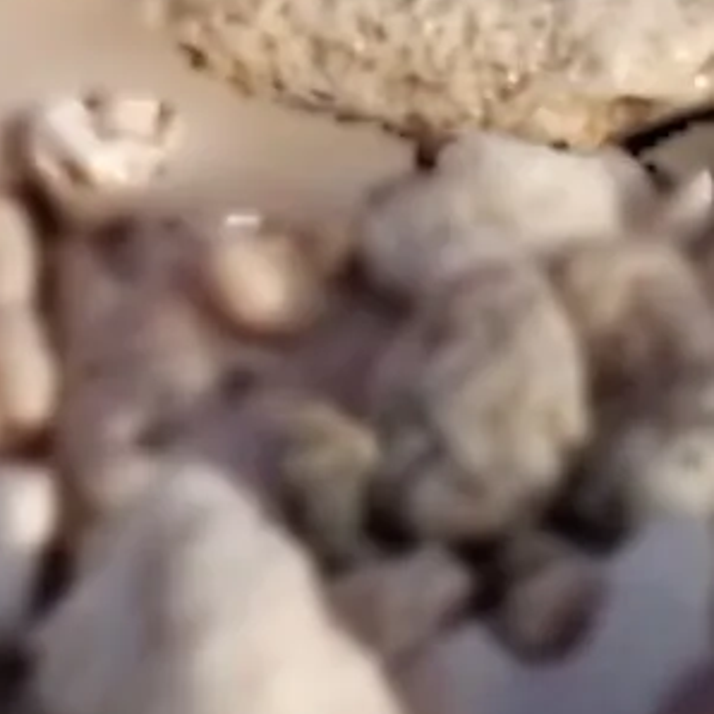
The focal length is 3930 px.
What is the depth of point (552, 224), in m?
0.221
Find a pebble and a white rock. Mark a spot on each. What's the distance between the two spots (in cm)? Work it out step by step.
Pebble: pixel (477, 408), depth ≈ 20.7 cm
White rock: pixel (494, 209), depth ≈ 22.1 cm
Offset in the image plane ≈ 0.9 cm
Depth offset = 22.1 − 20.7 = 1.4 cm
Straight-line distance = √(offset in the image plane² + depth offset²) = √(0.9² + 1.4²) = 1.7 cm
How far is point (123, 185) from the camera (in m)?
0.228
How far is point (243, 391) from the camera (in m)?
0.217
